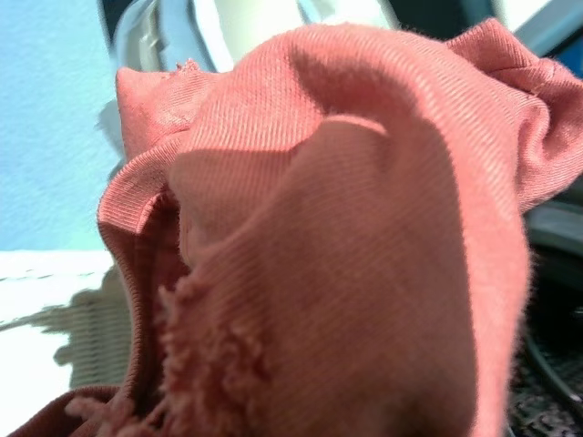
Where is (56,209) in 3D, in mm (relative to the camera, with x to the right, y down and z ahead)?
(-406, -21, 618)

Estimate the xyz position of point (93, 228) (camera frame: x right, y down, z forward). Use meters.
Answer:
(-0.351, 0.012, 0.635)

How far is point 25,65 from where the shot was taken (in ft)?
2.23

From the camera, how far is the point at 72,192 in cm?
64.0

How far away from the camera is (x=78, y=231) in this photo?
2.039 ft

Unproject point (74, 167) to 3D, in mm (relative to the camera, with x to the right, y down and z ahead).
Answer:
(-399, -102, 656)

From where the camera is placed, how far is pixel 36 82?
2.218 feet

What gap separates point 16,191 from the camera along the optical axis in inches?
23.58

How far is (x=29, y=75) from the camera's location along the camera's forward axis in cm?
67.4

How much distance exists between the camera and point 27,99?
65.8 centimetres

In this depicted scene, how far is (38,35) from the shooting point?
70.9 centimetres

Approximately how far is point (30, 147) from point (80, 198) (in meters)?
0.13

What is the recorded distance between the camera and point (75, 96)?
70.2 centimetres
